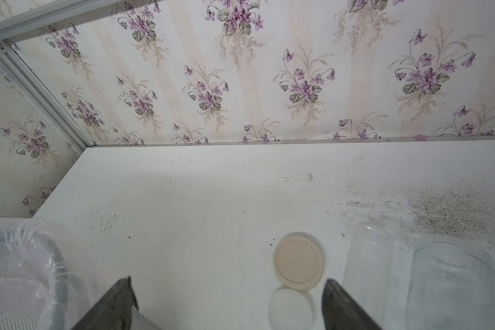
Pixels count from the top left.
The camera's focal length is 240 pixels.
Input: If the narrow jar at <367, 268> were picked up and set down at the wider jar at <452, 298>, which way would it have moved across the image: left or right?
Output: Right.
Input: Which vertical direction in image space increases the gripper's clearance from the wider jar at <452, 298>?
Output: Up.
